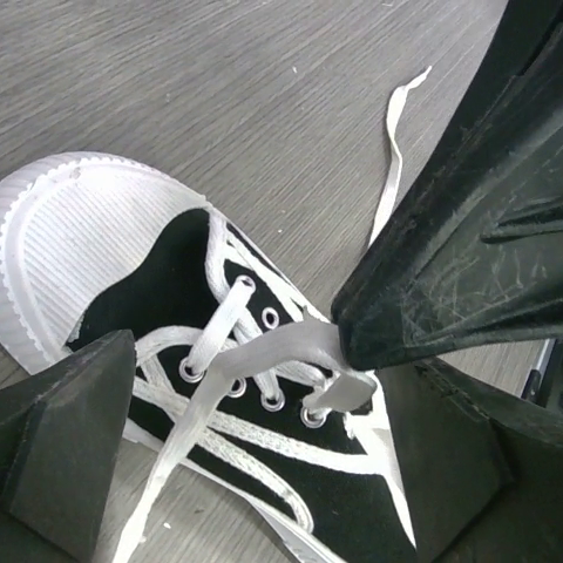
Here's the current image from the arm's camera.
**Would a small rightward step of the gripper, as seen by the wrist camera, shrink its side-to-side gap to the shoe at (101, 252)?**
no

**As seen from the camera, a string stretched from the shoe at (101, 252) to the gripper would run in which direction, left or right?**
right

